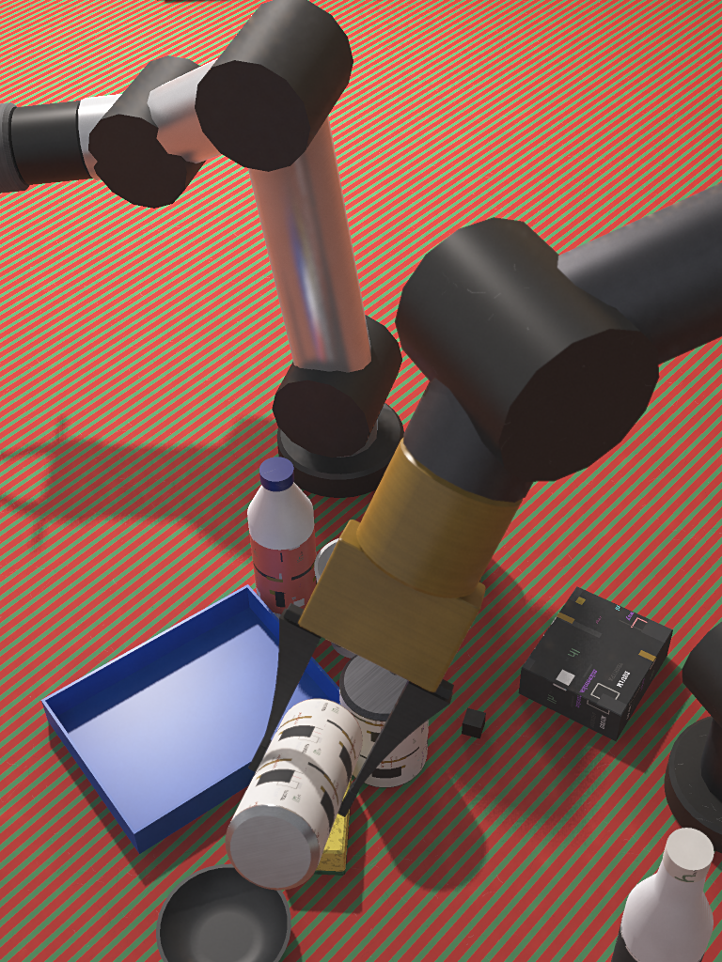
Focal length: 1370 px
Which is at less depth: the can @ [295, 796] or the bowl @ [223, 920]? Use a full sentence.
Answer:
Of the two, the can @ [295, 796] and the bowl @ [223, 920], the one nearest the camera is the can.
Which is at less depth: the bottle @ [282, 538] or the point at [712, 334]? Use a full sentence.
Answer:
Of the two, the bottle @ [282, 538] and the point at [712, 334], the one nearest the camera is the point at [712, 334].
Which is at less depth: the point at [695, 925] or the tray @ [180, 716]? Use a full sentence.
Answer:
Of the two, the point at [695, 925] and the tray @ [180, 716], the one nearest the camera is the point at [695, 925].
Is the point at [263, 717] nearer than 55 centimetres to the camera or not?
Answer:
Nope.
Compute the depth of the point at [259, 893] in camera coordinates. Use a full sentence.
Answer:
The camera is separated from the point at [259, 893] by 110 centimetres.
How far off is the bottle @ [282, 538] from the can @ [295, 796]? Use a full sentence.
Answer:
The vector from the can @ [295, 796] to the bottle @ [282, 538] has a length of 48 centimetres.
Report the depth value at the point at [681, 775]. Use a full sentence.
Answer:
The photo places the point at [681, 775] at a depth of 114 centimetres.
